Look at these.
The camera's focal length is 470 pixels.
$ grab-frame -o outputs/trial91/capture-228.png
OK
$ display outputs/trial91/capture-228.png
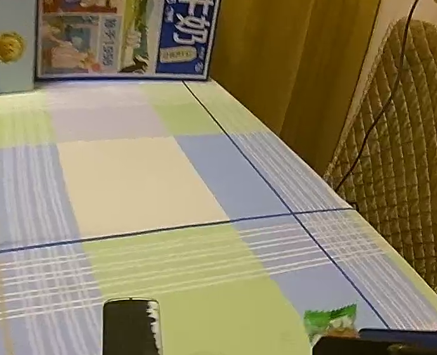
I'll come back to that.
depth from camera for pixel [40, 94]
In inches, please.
25.2
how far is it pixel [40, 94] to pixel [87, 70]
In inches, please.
3.6
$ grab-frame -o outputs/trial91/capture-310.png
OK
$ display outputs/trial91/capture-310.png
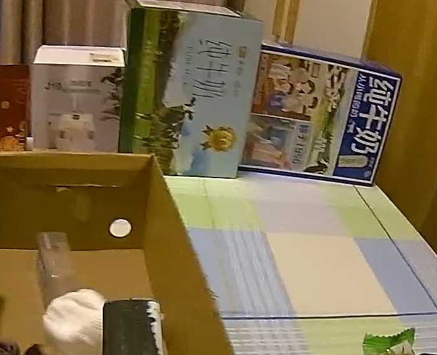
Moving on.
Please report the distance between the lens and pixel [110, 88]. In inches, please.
27.3
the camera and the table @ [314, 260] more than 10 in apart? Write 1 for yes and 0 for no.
1
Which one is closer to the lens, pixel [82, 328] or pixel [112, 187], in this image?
pixel [82, 328]
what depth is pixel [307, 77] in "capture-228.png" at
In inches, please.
41.1
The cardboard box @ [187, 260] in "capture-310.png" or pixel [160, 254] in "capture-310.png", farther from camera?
pixel [160, 254] in "capture-310.png"
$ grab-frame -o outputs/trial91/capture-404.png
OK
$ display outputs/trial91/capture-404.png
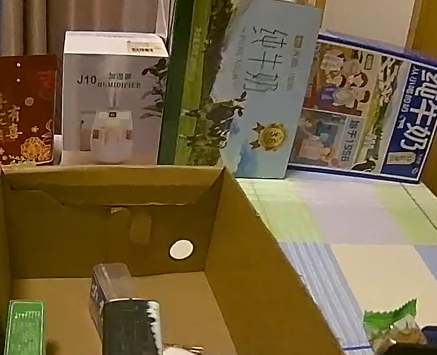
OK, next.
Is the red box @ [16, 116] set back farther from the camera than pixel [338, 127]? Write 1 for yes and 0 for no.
0
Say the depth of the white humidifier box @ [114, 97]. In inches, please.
23.9
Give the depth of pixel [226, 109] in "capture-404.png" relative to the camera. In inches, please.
26.0
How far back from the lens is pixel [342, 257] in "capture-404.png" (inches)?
23.3
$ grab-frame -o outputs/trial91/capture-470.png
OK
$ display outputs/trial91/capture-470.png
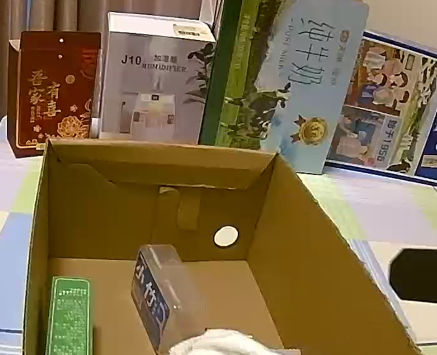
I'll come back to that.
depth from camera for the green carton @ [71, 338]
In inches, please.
11.3
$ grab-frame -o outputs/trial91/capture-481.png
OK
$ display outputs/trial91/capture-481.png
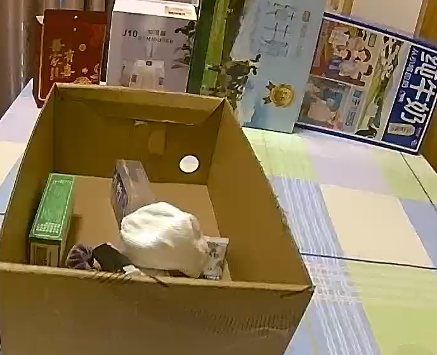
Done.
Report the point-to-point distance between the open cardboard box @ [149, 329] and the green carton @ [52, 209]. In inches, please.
7.6
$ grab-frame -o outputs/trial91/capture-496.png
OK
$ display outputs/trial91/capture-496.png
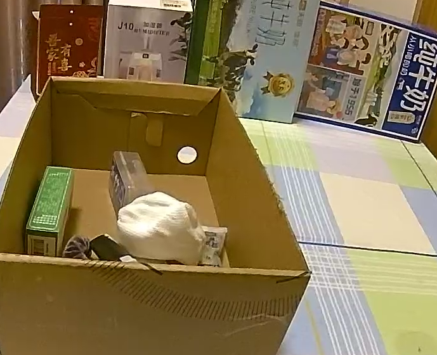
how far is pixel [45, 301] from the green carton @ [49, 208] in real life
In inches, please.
6.4
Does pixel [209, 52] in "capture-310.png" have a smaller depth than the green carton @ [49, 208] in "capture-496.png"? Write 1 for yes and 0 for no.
0
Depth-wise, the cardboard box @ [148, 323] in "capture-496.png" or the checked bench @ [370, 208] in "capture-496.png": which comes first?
cardboard box
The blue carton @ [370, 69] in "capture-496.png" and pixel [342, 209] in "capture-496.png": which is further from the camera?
blue carton @ [370, 69] in "capture-496.png"
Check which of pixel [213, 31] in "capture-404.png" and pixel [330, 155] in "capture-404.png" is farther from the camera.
pixel [330, 155] in "capture-404.png"
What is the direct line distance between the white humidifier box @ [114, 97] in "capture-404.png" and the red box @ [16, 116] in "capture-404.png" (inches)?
5.2
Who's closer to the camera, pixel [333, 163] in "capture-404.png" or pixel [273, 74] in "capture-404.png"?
pixel [273, 74] in "capture-404.png"
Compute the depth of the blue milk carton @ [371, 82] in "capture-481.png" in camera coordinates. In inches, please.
33.8
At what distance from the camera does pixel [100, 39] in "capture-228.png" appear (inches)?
26.9
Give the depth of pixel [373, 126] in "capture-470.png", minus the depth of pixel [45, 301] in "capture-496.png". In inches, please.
18.2
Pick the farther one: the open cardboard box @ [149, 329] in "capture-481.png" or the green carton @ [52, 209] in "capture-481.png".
green carton
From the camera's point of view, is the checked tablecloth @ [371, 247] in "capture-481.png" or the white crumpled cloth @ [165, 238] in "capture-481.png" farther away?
checked tablecloth
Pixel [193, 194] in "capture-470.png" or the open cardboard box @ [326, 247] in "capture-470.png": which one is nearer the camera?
open cardboard box @ [326, 247] in "capture-470.png"
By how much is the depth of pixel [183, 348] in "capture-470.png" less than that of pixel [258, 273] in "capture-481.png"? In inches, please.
4.7
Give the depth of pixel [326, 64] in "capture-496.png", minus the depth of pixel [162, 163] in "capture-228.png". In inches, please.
12.3
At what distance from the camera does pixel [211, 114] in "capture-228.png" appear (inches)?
26.7
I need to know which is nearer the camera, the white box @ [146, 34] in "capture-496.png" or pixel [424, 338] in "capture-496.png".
pixel [424, 338] in "capture-496.png"
